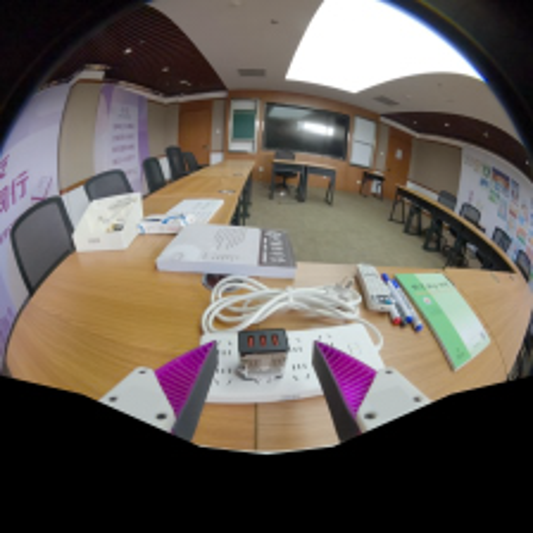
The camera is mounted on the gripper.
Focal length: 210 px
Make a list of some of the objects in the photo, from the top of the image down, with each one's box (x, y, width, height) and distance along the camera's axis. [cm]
wooden door: [178, 100, 34, 64]; 423.4 cm
black flat screen: [264, 102, 86, 57]; 446.6 cm
wooden door: [383, 126, 29, 74]; 451.0 cm
black mesh chair: [167, 145, 23, 36]; 210.3 cm
black mesh chair: [183, 152, 26, 22]; 276.7 cm
black mesh chair: [143, 157, 24, 36]; 156.4 cm
black mesh chair: [83, 169, 50, 31]; 103.7 cm
white box: [74, 193, 69, 59]; 44.5 cm
thick gray book: [157, 224, 140, 54]; 43.2 cm
white remote control: [357, 264, 36, 48]; 33.2 cm
marker pen: [381, 274, 31, 50]; 33.4 cm
marker pen: [393, 278, 31, 55]; 28.5 cm
white power strip: [200, 324, 185, 78]; 19.5 cm

